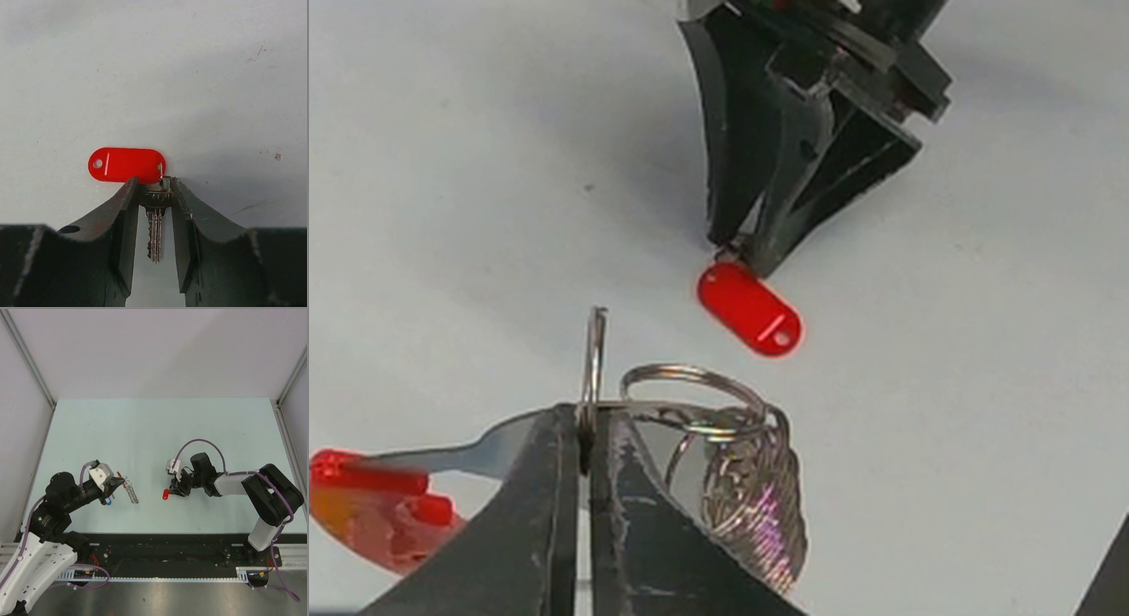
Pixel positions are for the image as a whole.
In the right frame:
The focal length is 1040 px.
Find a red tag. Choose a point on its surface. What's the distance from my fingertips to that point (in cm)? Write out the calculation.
Where the fingertips would meet: pixel (584, 436), depth ~ 14.9 cm
Red tag: pixel (748, 306), depth ~ 41.6 cm
Ahead = object depth - fingertip depth = 41.6 - 14.9 = 26.7 cm
Right of the fingertips ~ 6.2 cm
Down from the fingertips ~ -2.0 cm
Total distance = sqrt(ahead**2 + right**2 + down**2) = sqrt(26.7**2 + 6.2**2 + (-2.0)**2) = 27.5 cm
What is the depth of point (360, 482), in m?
0.182
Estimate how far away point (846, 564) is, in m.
0.367
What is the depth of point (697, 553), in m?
0.095
